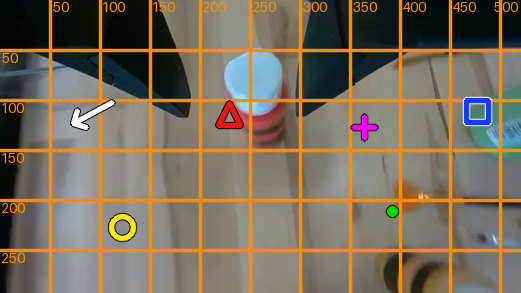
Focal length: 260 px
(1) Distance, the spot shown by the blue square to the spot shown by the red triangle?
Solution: ~19.6 cm.
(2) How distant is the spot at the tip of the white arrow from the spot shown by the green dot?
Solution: ~27.5 cm.
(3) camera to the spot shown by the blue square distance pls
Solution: ~20.4 cm.
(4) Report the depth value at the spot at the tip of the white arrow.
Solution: ~22.9 cm.
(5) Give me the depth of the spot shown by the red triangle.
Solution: ~22.3 cm.
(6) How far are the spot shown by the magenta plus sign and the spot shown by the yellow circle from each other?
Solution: ~21.0 cm.
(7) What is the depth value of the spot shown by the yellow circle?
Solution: ~21.0 cm.
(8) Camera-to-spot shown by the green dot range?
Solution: ~20.1 cm.
